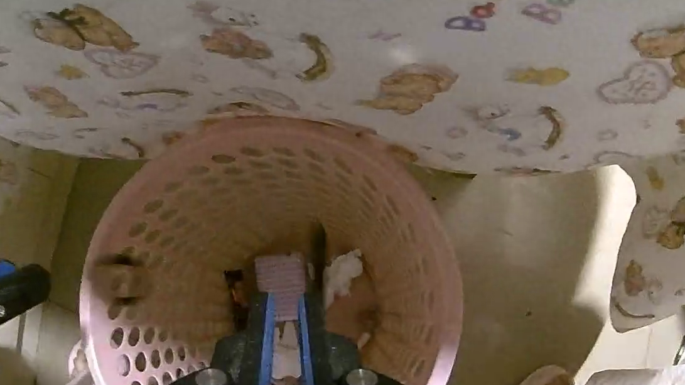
Q1. How much is the width of the lilac studded plate near (279, 281)?
(A) 24 cm
(B) 11 cm
(C) 5 cm
(D) 2 cm
A1. (C) 5 cm

Q2. Depth estimate for the teddy-bear cloth near (318, 1), please.
(A) 23 cm
(B) 13 cm
(C) 8 cm
A2. (C) 8 cm

Q3. Who's farther from the camera here, the lilac studded plate near (279, 281) or the pink perforated basket near (172, 221)?
(A) the pink perforated basket
(B) the lilac studded plate
A3. (B) the lilac studded plate

Q4. Calculate the distance from the lilac studded plate near (279, 281) to the teddy-bear cloth near (318, 1).
(A) 35 cm
(B) 70 cm
A4. (A) 35 cm

